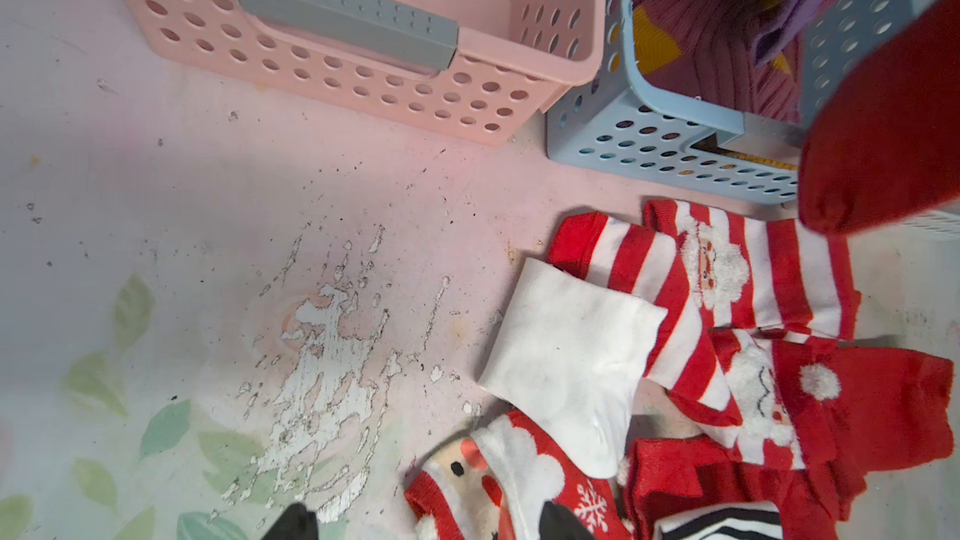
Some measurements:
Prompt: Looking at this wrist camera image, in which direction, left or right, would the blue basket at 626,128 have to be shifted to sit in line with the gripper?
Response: left

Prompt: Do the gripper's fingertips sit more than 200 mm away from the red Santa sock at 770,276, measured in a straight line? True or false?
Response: true

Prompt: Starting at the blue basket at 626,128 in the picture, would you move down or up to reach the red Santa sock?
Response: down

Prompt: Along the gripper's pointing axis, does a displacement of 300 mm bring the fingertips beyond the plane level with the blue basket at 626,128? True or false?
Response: true

